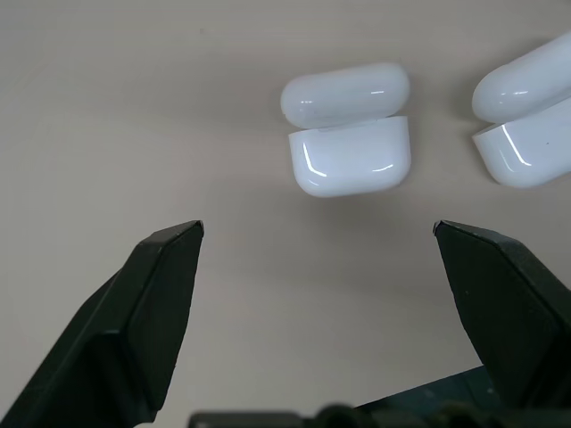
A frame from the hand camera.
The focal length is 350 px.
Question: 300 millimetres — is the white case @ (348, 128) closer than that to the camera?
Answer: Yes

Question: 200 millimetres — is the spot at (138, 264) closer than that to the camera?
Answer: Yes

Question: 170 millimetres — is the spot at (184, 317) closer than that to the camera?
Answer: Yes

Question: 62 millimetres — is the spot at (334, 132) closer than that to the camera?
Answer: No

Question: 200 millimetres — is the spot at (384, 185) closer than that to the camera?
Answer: Yes

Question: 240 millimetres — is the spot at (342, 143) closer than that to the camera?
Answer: Yes

